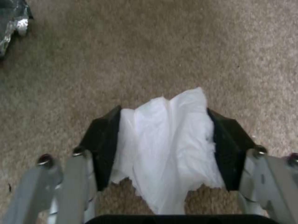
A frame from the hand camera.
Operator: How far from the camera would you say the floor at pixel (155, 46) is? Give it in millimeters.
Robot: 173 mm
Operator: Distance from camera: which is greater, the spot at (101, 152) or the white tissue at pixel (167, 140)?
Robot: The white tissue at pixel (167, 140)
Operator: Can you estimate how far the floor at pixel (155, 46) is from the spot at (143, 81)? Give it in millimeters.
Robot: 39 mm
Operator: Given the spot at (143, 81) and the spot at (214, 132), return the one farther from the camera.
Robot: The spot at (143, 81)
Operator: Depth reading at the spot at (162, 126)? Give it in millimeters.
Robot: 118 mm
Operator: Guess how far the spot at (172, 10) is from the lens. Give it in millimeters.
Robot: 196 mm
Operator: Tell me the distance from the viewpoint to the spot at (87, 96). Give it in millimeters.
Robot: 144 mm
